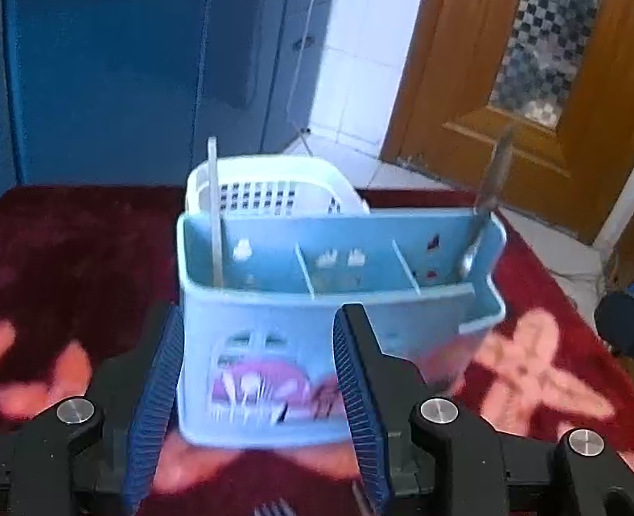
1. So how far away from us is the dark red patterned cloth near (48, 281) in this picture? I need it in cm.
about 36.7 centimetres
2. Depth estimate for the point at (479, 448), please. I need it in cm.
about 7.6 centimetres
3. How far into the scene is the spoon near (487, 200), counting from the camera? I need it in cm.
about 29.4 centimetres
4. How far apart are the spoon near (487, 200) and the white perforated basket near (273, 188) in real space, point to point? I need it in cm.
about 19.1 centimetres
5. I need to know which is nearer the camera, the light-blue plastic utensil caddy near (273, 324) or the white perforated basket near (273, 188).
the light-blue plastic utensil caddy
6. Tell me the distance from the viewpoint to the point at (317, 462). I need it in cm.
about 30.5 centimetres
7. What's the spatial distance between the dark red patterned cloth near (48, 281) and the light-blue plastic utensil caddy near (273, 324)? I need it in cm.
about 24.0 centimetres
